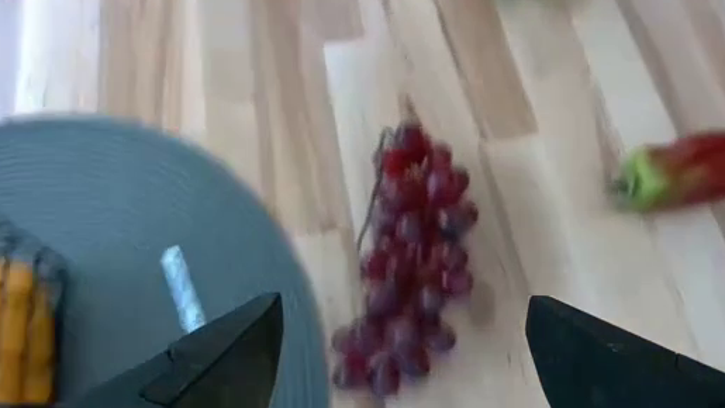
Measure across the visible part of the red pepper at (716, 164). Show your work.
Actual span ≈ 4.1 cm
Edges: (710, 133), (723, 198)
Span in pixels = √((723 − 710)² + (198 − 133)²) = 66 px
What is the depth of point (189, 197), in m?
0.295
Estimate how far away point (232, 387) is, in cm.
7.5
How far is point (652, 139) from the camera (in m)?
0.303
